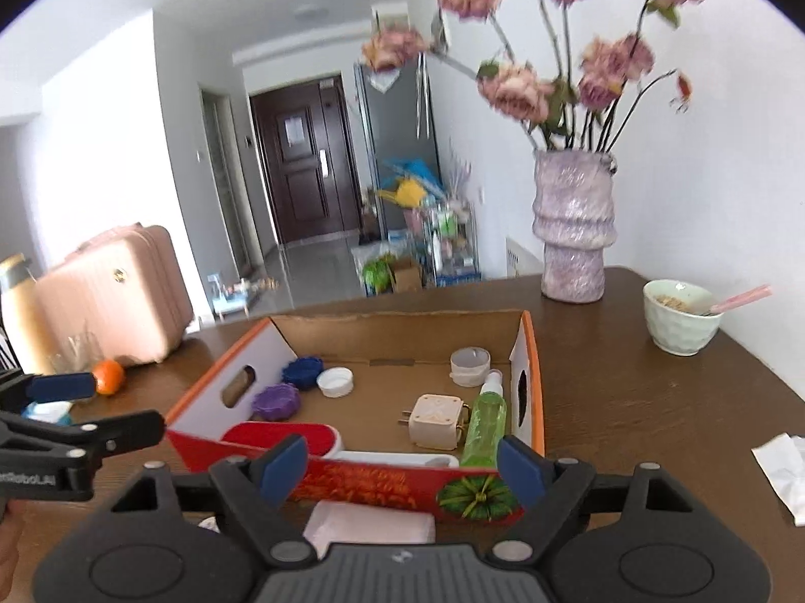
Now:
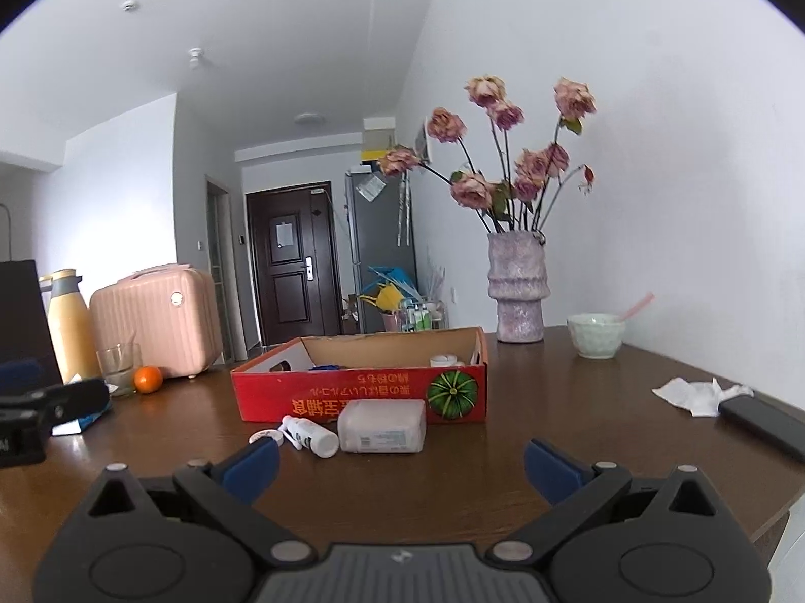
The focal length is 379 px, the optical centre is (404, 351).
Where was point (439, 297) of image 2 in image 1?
[465, 194]
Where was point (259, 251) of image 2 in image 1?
[269, 150]
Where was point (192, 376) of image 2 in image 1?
[159, 361]
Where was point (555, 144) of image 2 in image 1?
[637, 36]
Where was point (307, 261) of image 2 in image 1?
[321, 155]
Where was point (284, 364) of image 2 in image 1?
[249, 369]
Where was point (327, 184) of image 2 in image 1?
[337, 75]
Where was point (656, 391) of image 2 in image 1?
[757, 454]
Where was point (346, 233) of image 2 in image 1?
[360, 125]
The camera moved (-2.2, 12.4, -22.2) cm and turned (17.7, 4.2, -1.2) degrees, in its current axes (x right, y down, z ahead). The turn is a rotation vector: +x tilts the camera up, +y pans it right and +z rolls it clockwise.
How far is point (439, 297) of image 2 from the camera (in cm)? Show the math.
Same point in image 1: (465, 194)
Lens distortion: too large to triangulate
Depth by eye: about 260.0 cm
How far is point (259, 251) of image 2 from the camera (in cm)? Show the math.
Same point in image 1: (269, 150)
Lens distortion: too large to triangulate
Depth by eye: about 473.2 cm
